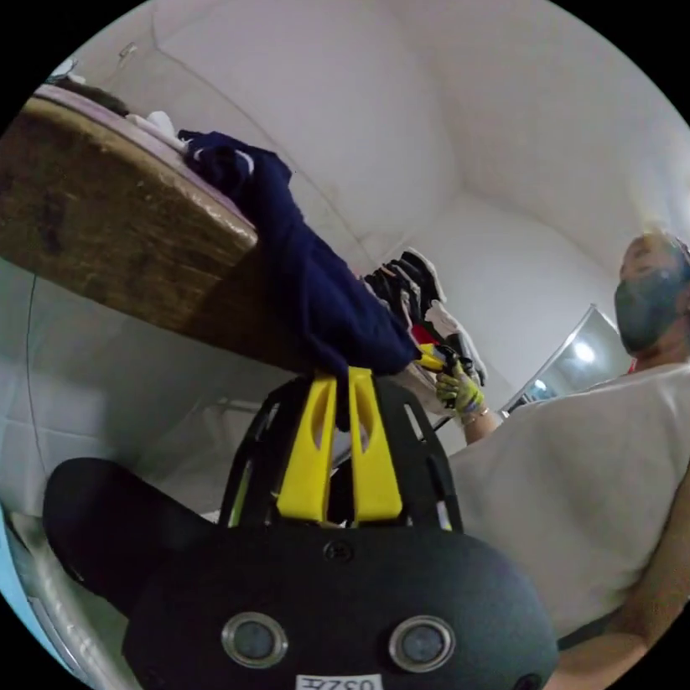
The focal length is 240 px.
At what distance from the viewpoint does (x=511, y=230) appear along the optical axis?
92.37 inches

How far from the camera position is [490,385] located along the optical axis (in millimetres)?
2081

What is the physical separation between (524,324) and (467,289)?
0.746 m

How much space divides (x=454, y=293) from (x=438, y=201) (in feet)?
4.490

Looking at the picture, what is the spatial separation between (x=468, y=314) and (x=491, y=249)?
3.088 feet

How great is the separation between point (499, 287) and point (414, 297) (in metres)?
1.557

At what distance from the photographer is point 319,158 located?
1766 millimetres

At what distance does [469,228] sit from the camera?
2.631 m

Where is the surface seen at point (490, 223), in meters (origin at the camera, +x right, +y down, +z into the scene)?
(1.844, -1.619, 2.507)

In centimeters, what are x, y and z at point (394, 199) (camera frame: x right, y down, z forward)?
(55.9, -171.5, 245.7)

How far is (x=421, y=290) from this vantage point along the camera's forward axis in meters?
1.460

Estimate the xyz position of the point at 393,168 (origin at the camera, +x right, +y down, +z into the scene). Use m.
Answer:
(0.501, -1.923, 2.138)

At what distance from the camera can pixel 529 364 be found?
1.951 m

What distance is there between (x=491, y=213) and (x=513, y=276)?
3.318 ft

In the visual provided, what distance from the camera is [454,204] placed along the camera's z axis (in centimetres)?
280.6

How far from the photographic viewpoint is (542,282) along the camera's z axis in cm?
203.4

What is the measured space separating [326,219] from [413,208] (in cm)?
119.4

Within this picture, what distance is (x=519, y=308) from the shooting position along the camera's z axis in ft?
6.956
